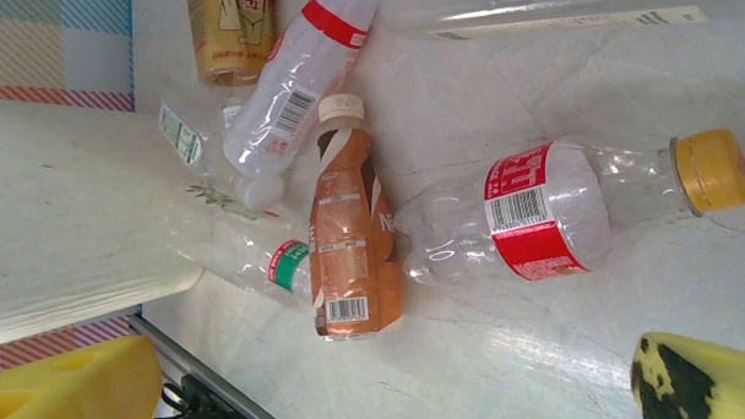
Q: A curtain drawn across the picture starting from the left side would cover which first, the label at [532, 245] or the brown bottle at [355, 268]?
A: The brown bottle
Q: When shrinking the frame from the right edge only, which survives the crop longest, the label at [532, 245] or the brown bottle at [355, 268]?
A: The brown bottle
